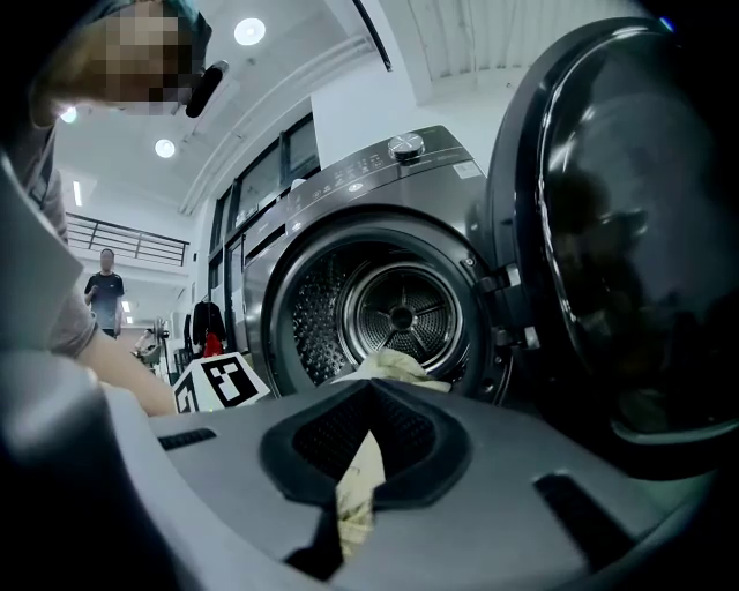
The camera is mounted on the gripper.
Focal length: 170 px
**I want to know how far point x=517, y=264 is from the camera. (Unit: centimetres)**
About 14.4 cm.

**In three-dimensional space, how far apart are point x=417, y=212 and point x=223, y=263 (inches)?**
About 151.1 in apart.

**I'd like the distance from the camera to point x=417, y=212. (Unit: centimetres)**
Roughly 25.4 cm.

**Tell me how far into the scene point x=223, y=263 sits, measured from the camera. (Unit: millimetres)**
2759 mm from the camera.

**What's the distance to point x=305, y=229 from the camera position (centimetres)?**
Approximately 32.6 cm.

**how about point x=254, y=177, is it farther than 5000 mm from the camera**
No

